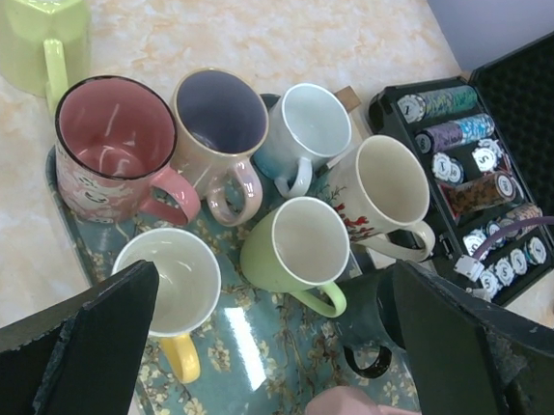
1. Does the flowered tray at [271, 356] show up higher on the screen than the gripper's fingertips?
no
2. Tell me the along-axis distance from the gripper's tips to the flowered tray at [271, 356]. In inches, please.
3.5in
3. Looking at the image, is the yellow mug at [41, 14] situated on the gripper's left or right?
left
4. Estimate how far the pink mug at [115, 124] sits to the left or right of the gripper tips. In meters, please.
0.143m to the left
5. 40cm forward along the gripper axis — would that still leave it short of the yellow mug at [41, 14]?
no
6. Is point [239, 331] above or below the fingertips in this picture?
below
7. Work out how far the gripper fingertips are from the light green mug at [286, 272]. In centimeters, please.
20.8cm
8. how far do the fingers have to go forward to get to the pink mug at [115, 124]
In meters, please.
0.223m
